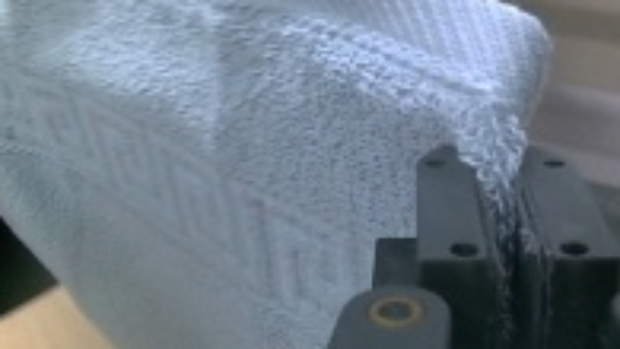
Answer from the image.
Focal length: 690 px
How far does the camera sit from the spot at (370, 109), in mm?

124 mm from the camera.

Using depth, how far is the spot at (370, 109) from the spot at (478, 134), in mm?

It comes to 26 mm.

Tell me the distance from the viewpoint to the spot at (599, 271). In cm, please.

It's about 7.2 cm away.

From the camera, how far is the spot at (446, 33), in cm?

I'd estimate 11.6 cm.

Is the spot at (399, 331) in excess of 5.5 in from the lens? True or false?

false

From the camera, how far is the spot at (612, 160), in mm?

Depth: 1744 mm.

